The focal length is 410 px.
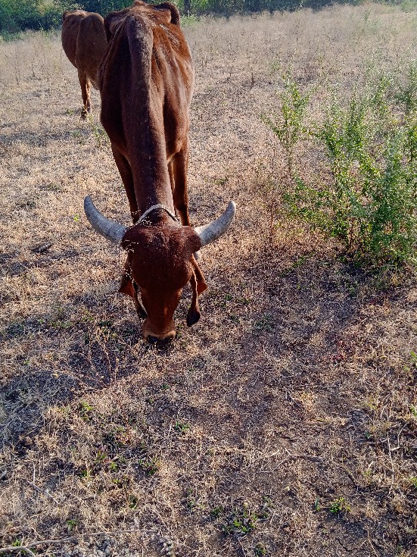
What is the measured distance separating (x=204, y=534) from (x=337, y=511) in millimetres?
857

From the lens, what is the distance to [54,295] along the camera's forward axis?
4.55m

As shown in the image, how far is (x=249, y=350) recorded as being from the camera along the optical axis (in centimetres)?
383

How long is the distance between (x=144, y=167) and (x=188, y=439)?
2.13 metres

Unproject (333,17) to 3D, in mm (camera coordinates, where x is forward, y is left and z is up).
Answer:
(18097, -5534, 11536)

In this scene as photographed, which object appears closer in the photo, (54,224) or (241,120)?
(54,224)

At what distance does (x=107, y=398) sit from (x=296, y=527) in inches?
67.5

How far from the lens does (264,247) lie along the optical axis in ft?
16.1

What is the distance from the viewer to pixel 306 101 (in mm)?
5246

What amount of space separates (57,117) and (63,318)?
23.7ft

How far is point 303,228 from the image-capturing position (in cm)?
513

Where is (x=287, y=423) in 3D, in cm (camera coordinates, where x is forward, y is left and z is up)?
(322, -62, -112)

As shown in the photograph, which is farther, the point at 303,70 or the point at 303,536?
the point at 303,70

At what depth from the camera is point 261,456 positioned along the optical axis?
3.01m

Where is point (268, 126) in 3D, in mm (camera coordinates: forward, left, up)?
(8093, -1180, 3002)

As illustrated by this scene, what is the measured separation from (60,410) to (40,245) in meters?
2.67

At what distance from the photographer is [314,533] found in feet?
8.46

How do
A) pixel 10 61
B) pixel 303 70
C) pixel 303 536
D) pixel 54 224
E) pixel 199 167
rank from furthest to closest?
pixel 10 61
pixel 303 70
pixel 199 167
pixel 54 224
pixel 303 536

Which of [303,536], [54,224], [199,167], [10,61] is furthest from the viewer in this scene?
[10,61]

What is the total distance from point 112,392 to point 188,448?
2.71 ft

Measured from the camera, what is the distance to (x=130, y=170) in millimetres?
4260

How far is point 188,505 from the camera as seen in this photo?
2757 mm

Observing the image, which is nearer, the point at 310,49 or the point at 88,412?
the point at 88,412
